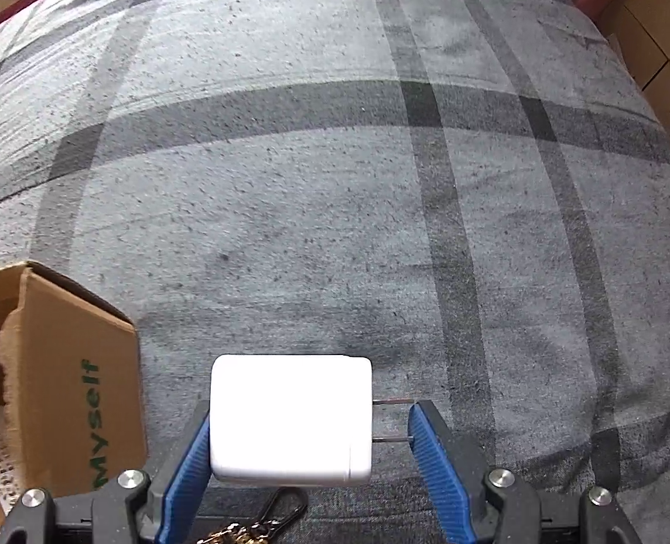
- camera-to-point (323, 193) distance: 24.1 cm.
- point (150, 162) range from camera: 25.0 cm.
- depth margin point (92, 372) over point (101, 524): 10.3 cm.
